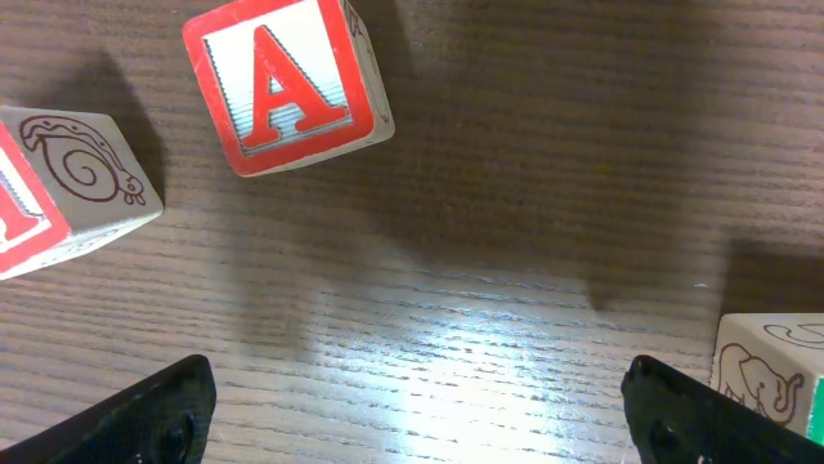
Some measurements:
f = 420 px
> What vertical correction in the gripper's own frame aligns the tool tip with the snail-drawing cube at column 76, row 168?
0.044 m up
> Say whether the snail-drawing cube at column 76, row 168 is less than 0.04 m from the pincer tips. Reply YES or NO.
NO
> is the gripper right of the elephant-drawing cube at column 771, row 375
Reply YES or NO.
NO
